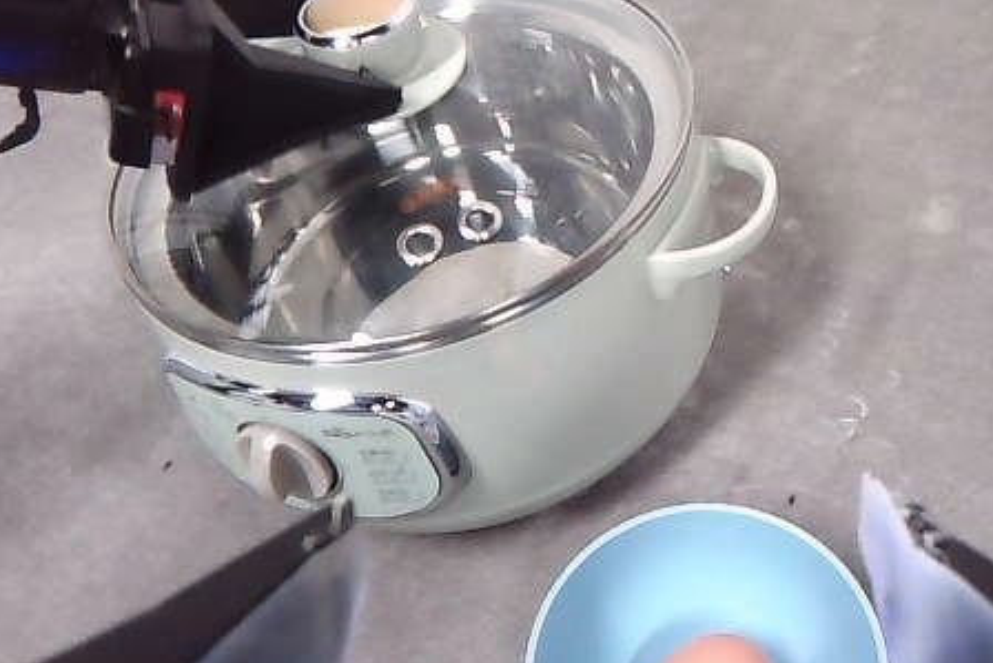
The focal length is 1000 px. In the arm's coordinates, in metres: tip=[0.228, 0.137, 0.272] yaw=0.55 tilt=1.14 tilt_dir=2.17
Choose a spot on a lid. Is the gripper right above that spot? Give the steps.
Lid: at (404, 233)
Spot straight below the gripper: below the image
Offset right in the image ≈ -0.125 m
Offset up in the image ≈ 0.298 m
Image right, in the arm's axes = (cos(yaw), sin(yaw)) = (cos(0.55), sin(0.55)) = (0.853, 0.523)
Image up, in the arm's axes = (-sin(yaw), cos(yaw)) = (-0.523, 0.853)
Move = offset right × image right + offset up × image up = -0.125 × (0.853, 0.523) + 0.298 × (-0.523, 0.853) = (-0.262, 0.189) m
Target = tip + move = (0.228, 0.137) + (-0.262, 0.189) = (-0.034, 0.326) m
Length of the move = √((-0.262)² + 0.189²) = 0.323 m
Lined up (within 0.02 m)? 0.323 ≥ 0.02, so no
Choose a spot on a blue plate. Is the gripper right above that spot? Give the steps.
Blue plate: at (679, 573)
Spot straight below the gripper: below the image
Offset right in the image ≈ 0.001 m
Offset up in the image ≈ 0.125 m
Image right, in the arm's axes = (cos(yaw), sin(yaw)) = (cos(0.55), sin(0.55)) = (0.853, 0.523)
Image up, in the arm's axes = (-sin(yaw), cos(yaw)) = (-0.523, 0.853)
Move = offset right × image right + offset up × image up = 0.001 × (0.853, 0.523) + 0.125 × (-0.523, 0.853) = (-0.065, 0.107) m
Target = tip + move = (0.228, 0.137) + (-0.065, 0.107) = (0.163, 0.244) m
Length of the move = √((-0.065)² + 0.107²) = 0.125 m
Lined up (within 0.02 m)? 0.125 ≥ 0.02, so no
